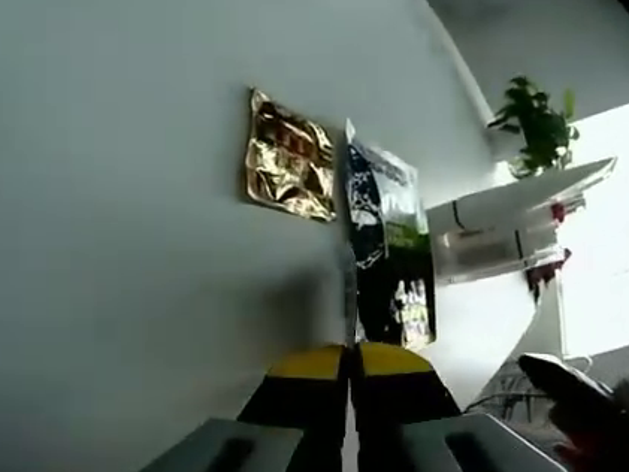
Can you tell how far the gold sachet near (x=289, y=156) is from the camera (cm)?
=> 16.3 centimeters.
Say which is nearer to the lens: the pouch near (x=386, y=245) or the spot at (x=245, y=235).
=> The spot at (x=245, y=235).
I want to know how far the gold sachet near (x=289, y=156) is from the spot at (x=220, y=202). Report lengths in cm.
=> 5.2 centimeters.
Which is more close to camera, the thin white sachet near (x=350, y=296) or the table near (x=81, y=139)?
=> The table.
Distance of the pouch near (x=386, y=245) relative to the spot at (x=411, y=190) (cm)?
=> 8.2 centimeters.
